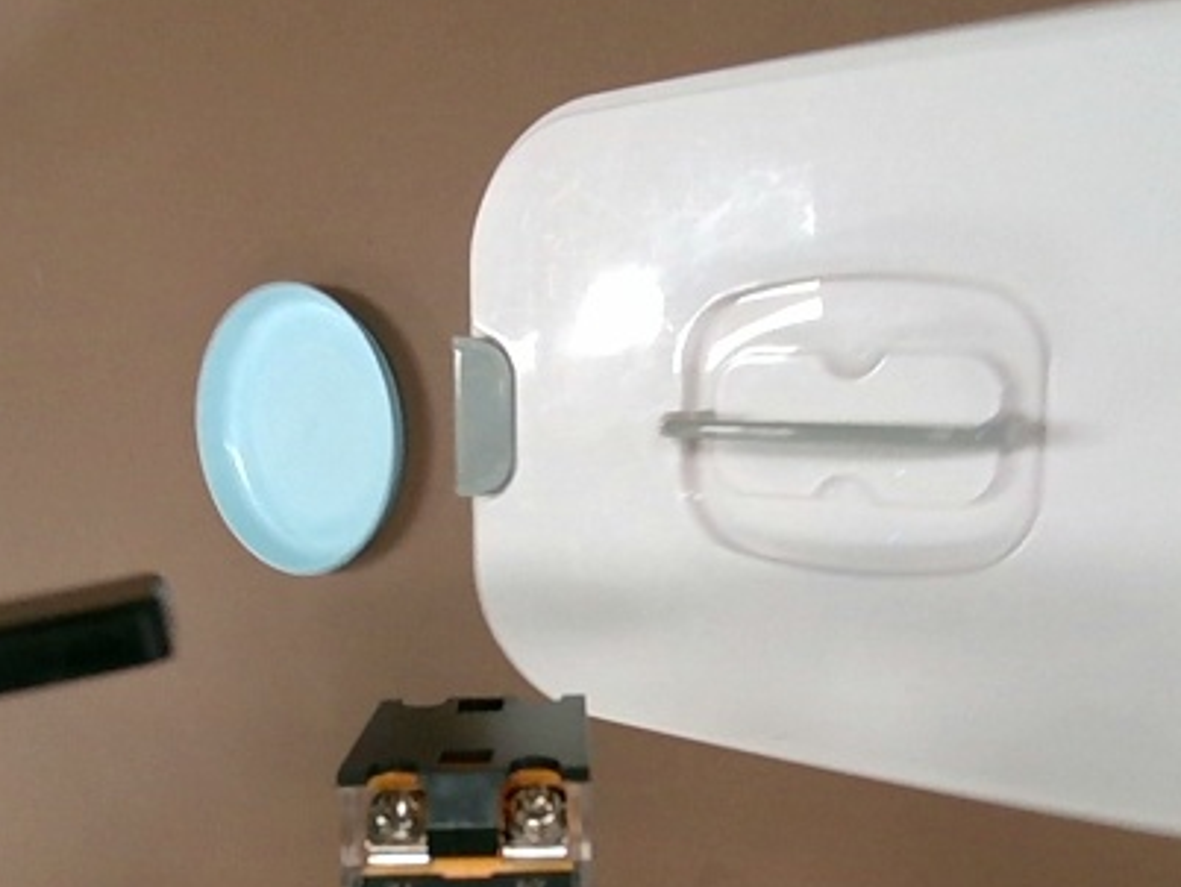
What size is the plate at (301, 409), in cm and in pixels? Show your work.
Real span ≈ 18.3 cm
Edges: (299, 286), (299, 574)
Apparent span = 574 − 286 = 288 px
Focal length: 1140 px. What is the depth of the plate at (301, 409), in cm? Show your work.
Distance = focal length × real span ÷ apparent span = 1140 × 18.3 ÷ 288 = 72.4 cm
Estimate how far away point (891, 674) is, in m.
0.38
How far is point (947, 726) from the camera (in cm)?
37.3
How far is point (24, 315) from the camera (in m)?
0.91
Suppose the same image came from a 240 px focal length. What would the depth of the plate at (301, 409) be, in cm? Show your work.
Distance = focal length × real span ÷ apparent span = 240 × 18.3 ÷ 288 = 15.2 cm
